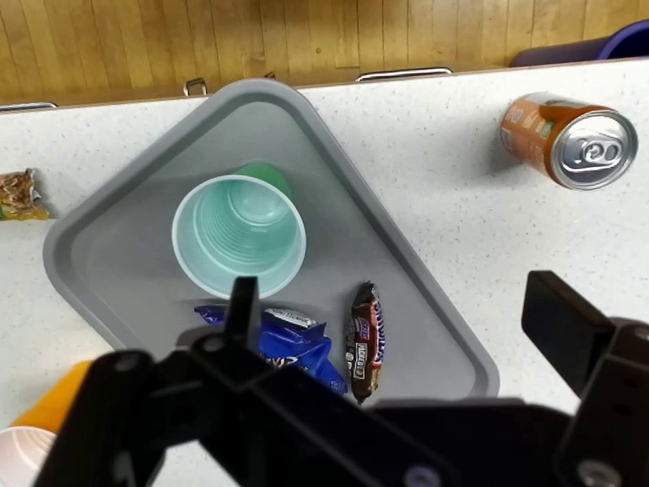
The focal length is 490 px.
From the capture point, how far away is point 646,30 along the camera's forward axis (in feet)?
2.42

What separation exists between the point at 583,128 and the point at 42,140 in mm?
434

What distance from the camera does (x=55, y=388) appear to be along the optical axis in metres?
0.47

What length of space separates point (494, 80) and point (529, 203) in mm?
115

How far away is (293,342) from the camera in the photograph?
427 mm

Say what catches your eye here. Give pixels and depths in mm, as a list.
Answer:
- grey tray (328, 263): 473 mm
- green cup (237, 234): 427 mm

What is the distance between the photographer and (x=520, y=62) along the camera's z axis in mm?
1161

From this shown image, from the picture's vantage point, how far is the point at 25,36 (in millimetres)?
1191

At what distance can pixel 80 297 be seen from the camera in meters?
0.48

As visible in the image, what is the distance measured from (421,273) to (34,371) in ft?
1.40

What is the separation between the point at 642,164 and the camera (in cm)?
43.9

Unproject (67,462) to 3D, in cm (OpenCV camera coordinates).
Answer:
(-4.1, 3.5, 7.7)

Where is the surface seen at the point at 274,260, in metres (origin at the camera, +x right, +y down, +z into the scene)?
(-0.039, 0.013, 0.385)

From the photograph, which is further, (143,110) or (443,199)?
(443,199)

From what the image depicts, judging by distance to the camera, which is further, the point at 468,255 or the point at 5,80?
the point at 5,80

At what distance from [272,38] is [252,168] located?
0.90 m

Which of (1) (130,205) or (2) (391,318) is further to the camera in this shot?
(2) (391,318)

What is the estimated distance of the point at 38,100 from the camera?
125.1cm
